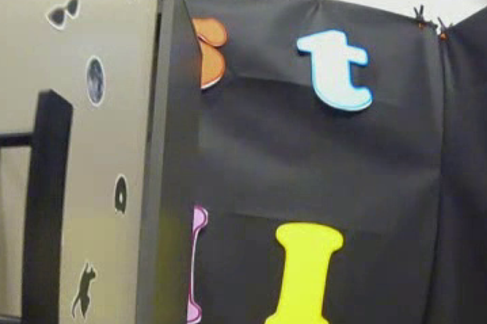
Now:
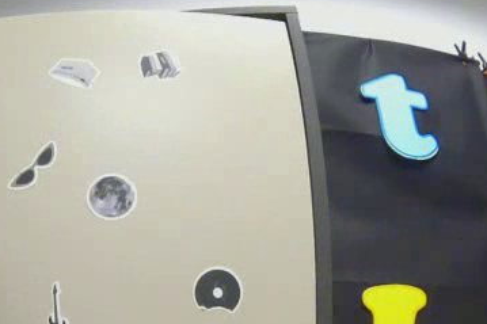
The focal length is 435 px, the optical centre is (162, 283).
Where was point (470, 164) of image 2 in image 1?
[407, 120]
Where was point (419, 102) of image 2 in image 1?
[359, 57]
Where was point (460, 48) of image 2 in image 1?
[418, 11]
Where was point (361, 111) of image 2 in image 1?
[294, 63]
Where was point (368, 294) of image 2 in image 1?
[281, 231]
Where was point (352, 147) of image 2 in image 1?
[281, 95]
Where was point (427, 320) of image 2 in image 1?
[343, 262]
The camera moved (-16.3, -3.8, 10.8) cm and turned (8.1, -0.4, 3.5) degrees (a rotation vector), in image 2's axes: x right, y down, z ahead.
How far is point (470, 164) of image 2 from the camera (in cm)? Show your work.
Same point in image 1: (407, 120)
Lens distortion: too large to triangulate
Depth ≈ 82.7 cm
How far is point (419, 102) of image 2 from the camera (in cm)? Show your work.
Same point in image 1: (359, 57)
Lens distortion: too large to triangulate
Depth ≈ 85.2 cm
